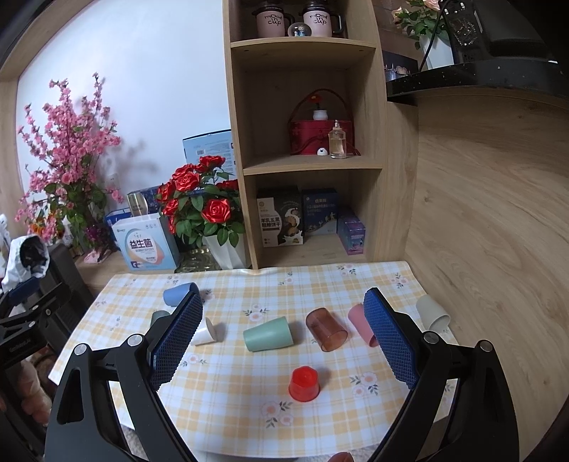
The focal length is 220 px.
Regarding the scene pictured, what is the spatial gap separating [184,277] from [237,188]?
38.7cm

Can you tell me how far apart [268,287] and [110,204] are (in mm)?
1084

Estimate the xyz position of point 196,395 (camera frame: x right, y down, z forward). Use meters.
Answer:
(-0.187, 0.350, 0.366)

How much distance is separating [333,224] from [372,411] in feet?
2.622

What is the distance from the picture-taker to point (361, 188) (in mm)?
803

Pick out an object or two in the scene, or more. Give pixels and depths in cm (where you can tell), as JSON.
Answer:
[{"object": "red cup", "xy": [304, 384], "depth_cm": 33.3}, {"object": "beige cup", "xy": [433, 313], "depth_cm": 43.2}, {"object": "green cup", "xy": [269, 334], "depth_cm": 45.9}, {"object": "brown see-through cup", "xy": [326, 329]}, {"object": "table", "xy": [228, 398], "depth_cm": 36.4}, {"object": "pink cup", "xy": [360, 322]}]

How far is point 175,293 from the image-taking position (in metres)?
0.598

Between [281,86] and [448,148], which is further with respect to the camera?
[281,86]

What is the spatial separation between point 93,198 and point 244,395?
3.960 feet

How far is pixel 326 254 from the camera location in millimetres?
869

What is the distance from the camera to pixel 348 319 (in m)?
0.543

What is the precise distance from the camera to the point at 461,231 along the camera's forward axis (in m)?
0.411

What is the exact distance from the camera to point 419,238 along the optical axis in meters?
0.622

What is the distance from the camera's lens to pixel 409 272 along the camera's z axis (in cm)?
66.9

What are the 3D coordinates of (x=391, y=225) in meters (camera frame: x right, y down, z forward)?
(0.374, -0.037, 0.681)

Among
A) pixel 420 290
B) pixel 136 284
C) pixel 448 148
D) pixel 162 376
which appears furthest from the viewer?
pixel 136 284

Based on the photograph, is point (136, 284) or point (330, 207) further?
point (330, 207)

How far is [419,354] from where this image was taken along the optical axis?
6.2 cm
